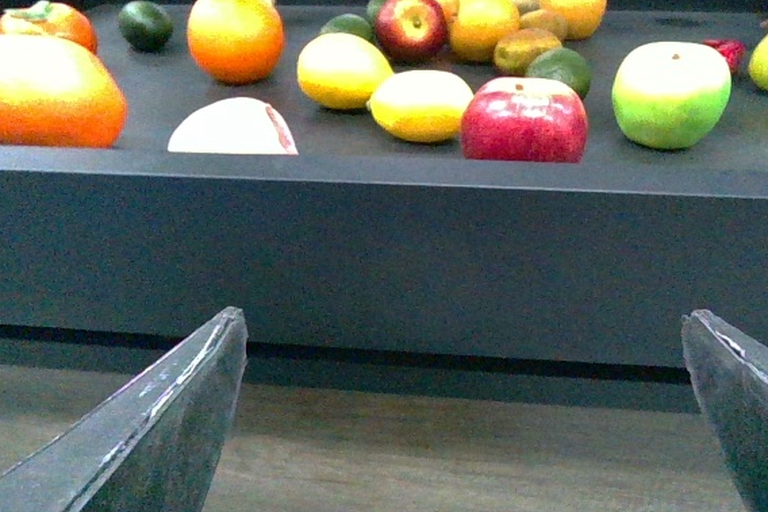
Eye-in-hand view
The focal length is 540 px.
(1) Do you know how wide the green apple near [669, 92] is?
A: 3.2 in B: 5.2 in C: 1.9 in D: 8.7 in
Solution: A
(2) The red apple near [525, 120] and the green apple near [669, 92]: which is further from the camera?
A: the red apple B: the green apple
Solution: B
